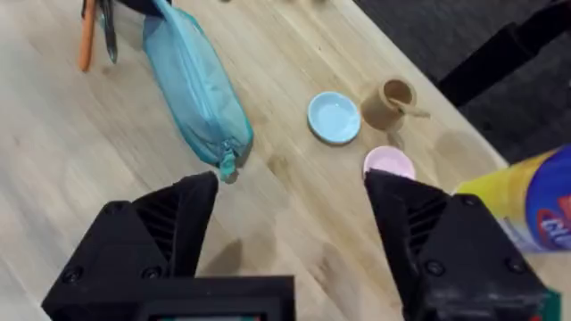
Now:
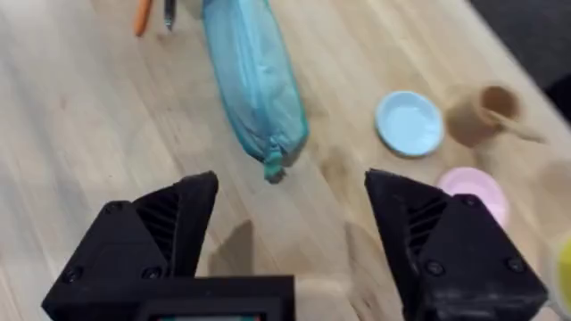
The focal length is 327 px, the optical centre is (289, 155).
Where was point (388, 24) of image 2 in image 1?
[305, 38]
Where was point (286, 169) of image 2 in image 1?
[239, 169]
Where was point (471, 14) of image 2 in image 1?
[369, 25]
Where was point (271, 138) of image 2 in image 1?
[225, 143]
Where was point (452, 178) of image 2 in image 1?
[373, 157]
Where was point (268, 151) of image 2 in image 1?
[222, 154]
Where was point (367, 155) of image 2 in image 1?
[304, 148]
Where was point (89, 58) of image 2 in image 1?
[37, 95]
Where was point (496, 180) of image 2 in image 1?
[404, 153]
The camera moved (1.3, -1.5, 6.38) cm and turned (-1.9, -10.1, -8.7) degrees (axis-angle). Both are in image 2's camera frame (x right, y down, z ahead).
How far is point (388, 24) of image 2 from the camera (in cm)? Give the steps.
Same point in image 1: (305, 38)
Lens distortion: small
Without the rotation = (305, 38) rotated by (1.9, 10.1, 8.7) degrees = (384, 30)
Shift in y = 30 - 24 = 6 px, too small to triangulate
Estimated depth: about 43.3 cm
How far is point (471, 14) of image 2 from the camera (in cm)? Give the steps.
Same point in image 1: (369, 25)
Lens distortion: small
Without the rotation = (369, 25) rotated by (1.9, 10.1, 8.7) degrees = (457, 22)
Shift in x = 457 - 471 = -14 px
Pixels from centre = 457 - 289 = 168 px
Depth = (focal length * move right - pixels from centre * move ahead) / shift = (327 * 1.3 - 168 * 6.38) / (-14) = (425.1 - 1071.84) / (-14) = -646.74 / (-14) = 46.2 cm
